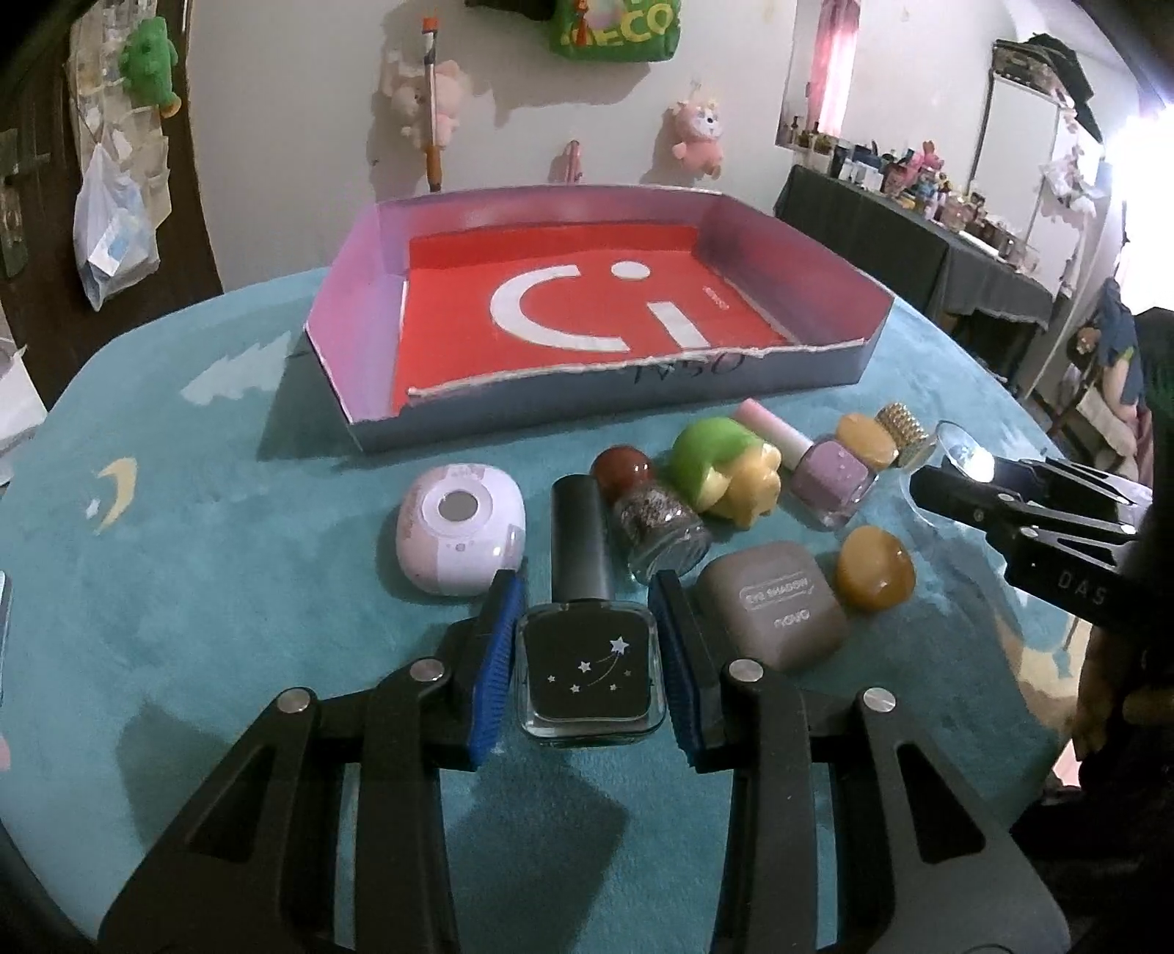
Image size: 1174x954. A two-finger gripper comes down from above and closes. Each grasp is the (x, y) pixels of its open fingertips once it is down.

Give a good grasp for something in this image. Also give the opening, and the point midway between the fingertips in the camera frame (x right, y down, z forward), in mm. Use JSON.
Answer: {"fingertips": [[822, 531], [909, 630]], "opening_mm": 60, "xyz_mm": [118, 46, 158]}

